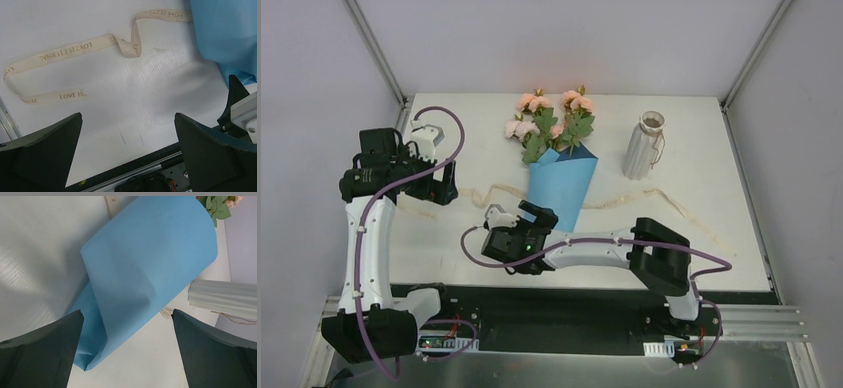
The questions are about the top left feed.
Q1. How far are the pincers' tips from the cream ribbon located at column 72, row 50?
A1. About 258 millimetres

